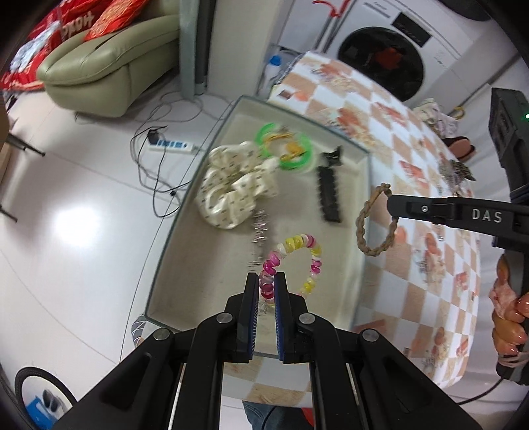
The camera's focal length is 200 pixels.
Does moving the spotted cream scrunchie leftward, as the camera sees it, eat into the gap between it and the black hair clip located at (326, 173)?
A. no B. yes
A
If you removed whichever of the spotted cream scrunchie or the black hair clip is further left in the image, which would remain?
A. the spotted cream scrunchie B. the black hair clip
B
